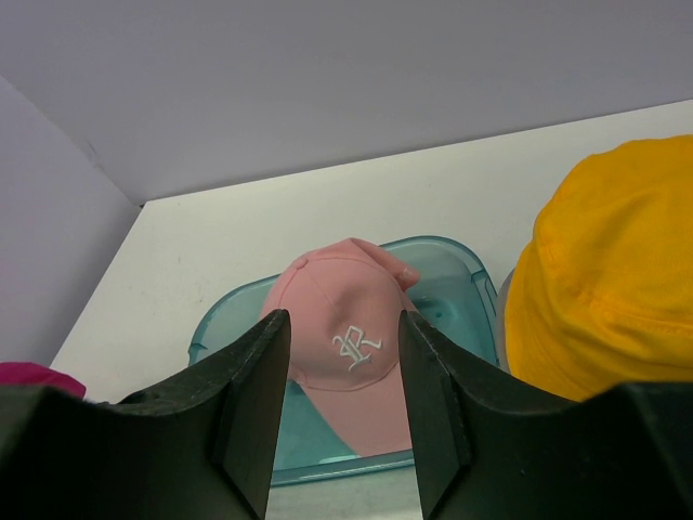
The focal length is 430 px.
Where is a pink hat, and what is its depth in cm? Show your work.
Pixel: (342, 295)
Opposite edges: (334, 430), (343, 240)
Span in pixels = √((343 - 334)² + (430 - 240)²) = 190 px
True span ≈ 20.7 cm
Depth = focal length × true span / span in pixels = 430 × 20.7 / 190 = 46.8 cm
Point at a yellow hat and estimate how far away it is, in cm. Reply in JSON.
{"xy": [600, 303], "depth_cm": 23.4}
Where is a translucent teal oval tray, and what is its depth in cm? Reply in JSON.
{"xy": [453, 295], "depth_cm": 49.2}
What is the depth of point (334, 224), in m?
0.693
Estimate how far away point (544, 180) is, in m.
0.590
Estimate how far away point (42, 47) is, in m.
0.700
